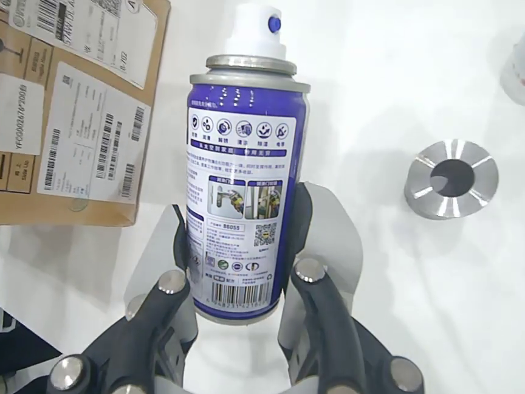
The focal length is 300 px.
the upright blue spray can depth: 9 centimetres.
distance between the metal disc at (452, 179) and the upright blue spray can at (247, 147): 11 centimetres.
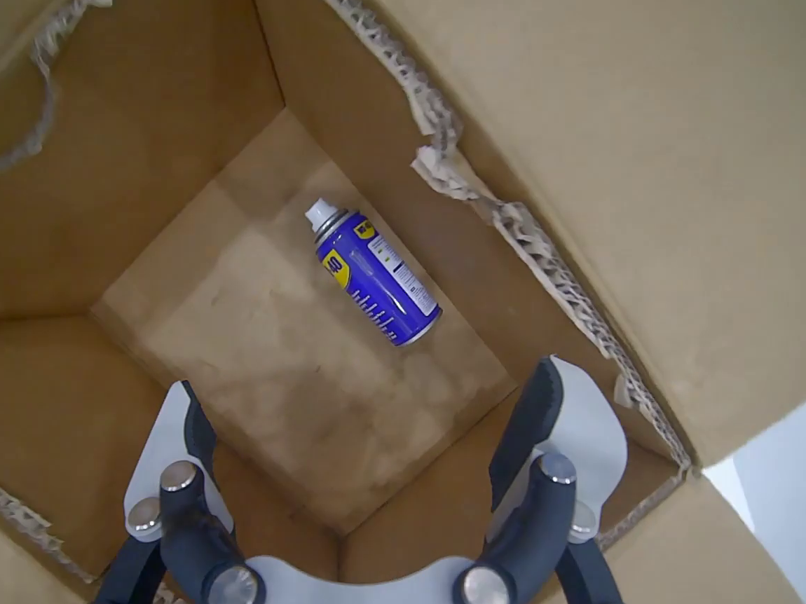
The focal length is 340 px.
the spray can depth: 23 centimetres.
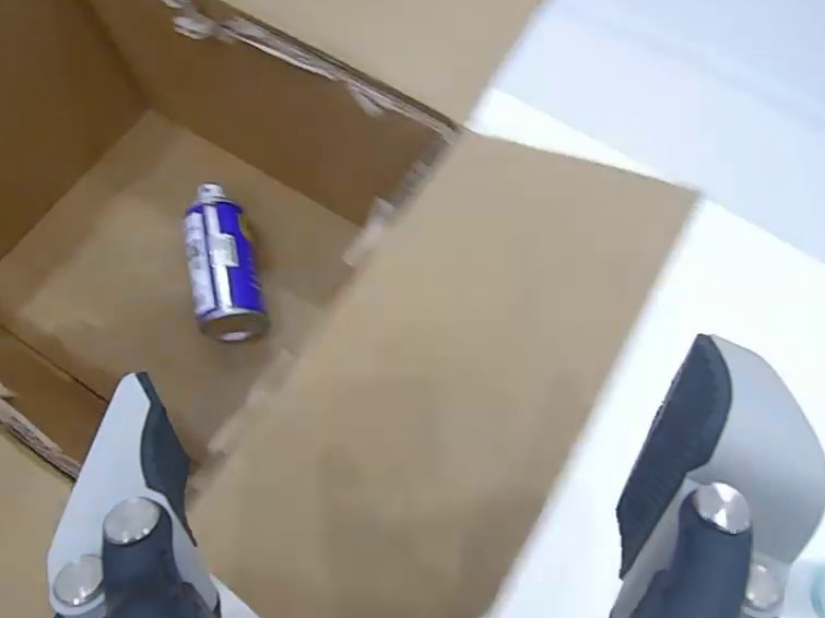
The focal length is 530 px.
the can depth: 36 centimetres.
